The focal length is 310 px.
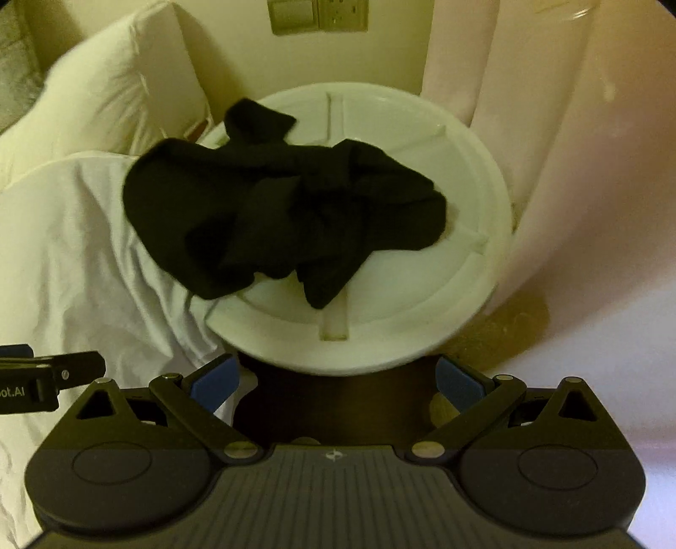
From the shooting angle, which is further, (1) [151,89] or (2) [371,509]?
(1) [151,89]

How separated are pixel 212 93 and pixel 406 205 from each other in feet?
1.804

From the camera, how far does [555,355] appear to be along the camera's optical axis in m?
0.276

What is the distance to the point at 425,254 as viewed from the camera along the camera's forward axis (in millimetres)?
390

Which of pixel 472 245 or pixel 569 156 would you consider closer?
pixel 569 156

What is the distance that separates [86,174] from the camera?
363 millimetres

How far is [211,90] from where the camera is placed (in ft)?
1.899

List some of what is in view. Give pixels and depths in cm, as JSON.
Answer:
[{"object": "round white plastic tub", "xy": [477, 178], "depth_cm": 43.2}]

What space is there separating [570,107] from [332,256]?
28.4cm

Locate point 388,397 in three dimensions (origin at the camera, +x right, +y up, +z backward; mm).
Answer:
(152, -302, -855)

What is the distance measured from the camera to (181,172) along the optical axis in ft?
1.079

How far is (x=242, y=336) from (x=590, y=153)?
39.6 cm

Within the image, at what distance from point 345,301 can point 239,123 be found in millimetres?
341

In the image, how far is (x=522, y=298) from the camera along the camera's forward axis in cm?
37.8

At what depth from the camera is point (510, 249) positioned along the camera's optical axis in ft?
1.158

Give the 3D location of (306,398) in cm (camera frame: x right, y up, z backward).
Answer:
(-7.8, -30.6, -86.0)

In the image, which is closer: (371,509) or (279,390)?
(371,509)

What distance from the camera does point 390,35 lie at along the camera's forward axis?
49.1 cm
